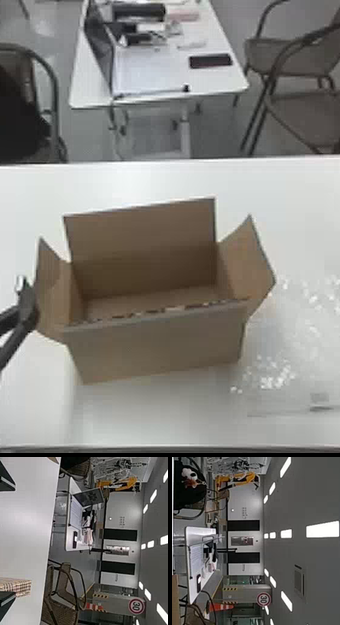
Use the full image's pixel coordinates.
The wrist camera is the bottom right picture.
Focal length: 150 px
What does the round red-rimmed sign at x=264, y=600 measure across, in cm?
43 centimetres
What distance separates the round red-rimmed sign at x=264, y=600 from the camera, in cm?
485 centimetres
